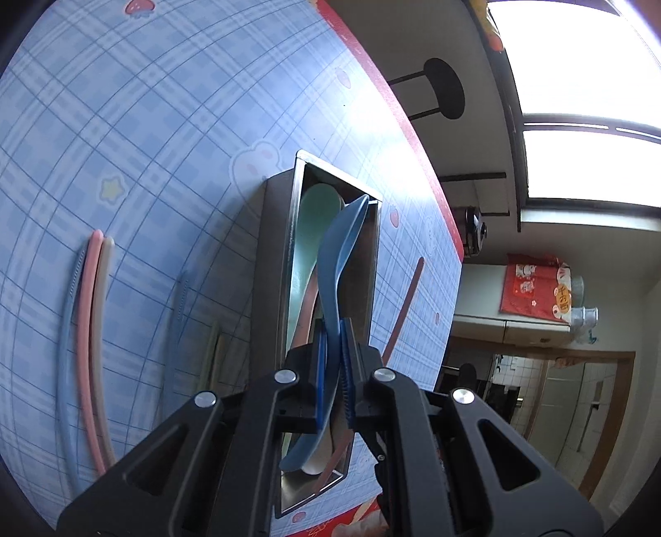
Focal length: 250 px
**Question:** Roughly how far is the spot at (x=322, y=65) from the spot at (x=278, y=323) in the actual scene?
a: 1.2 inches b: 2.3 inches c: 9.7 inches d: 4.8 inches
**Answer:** c: 9.7 inches

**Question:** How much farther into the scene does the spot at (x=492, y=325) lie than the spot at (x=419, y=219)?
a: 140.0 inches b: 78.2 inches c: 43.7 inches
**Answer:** c: 43.7 inches

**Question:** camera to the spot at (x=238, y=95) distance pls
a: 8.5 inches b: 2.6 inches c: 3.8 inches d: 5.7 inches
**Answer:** d: 5.7 inches

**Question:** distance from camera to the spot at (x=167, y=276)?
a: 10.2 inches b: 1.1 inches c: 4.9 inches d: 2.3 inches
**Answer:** c: 4.9 inches

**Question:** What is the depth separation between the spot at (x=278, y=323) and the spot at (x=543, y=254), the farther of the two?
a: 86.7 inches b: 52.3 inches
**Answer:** b: 52.3 inches

